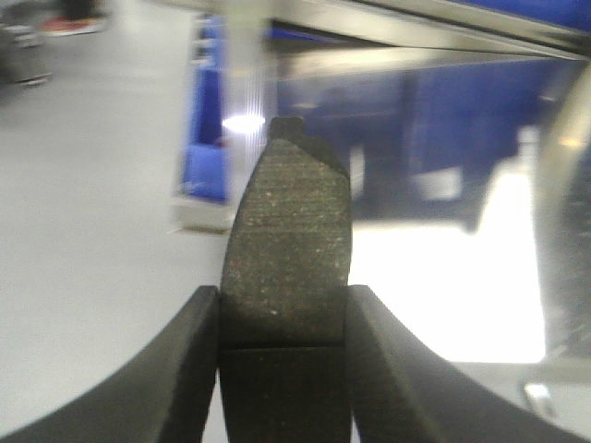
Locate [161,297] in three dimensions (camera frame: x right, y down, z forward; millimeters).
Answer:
(-342, 267, 1273)

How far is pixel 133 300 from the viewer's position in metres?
1.267

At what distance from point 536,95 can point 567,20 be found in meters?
0.277

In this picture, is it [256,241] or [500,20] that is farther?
[500,20]

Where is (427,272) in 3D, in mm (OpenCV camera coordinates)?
(120, 60, 384)

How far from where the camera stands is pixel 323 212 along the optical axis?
0.120 metres

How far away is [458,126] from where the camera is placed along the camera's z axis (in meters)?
0.560

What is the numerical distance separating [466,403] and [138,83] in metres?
2.100

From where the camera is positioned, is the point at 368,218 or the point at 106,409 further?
the point at 368,218

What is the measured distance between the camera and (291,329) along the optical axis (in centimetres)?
11.3

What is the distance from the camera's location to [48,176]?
1.555 m

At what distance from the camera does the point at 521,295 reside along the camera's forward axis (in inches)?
14.67

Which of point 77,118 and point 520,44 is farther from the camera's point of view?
point 77,118

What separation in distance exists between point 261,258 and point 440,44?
72.0 cm

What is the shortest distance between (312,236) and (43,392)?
127.3 centimetres

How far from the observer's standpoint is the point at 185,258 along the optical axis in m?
1.343

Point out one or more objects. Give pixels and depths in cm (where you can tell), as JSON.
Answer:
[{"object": "shiny steel tabletop", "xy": [443, 305], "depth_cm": 36.1}, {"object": "blue bins", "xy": [208, 138]}]

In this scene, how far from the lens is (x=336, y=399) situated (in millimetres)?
116
